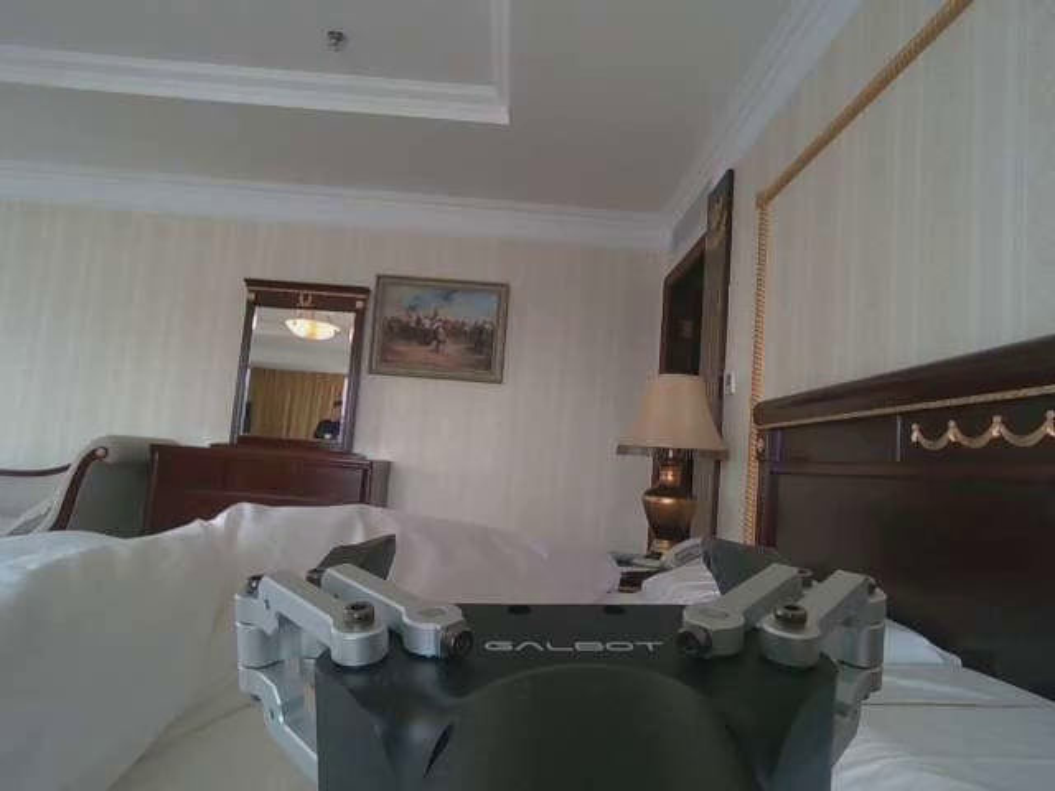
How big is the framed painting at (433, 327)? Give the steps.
Actual size: about 76.1 cm
Edges: (375, 323), (504, 334)
Size in pixels = sqrt((504 - 375)^2 + (334 - 323)^2) = 129 px
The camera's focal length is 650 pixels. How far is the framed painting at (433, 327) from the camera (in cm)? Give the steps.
Depth = focal length * actual size / size in pixels = 650 * 76.1 / 129 = 383.4 cm
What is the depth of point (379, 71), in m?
2.816
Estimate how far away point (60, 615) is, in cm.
37.3
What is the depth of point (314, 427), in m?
3.709
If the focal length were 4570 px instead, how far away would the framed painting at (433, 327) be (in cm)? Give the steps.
Depth = focal length * actual size / size in pixels = 4570 * 76.1 / 129 = 2695.9 cm
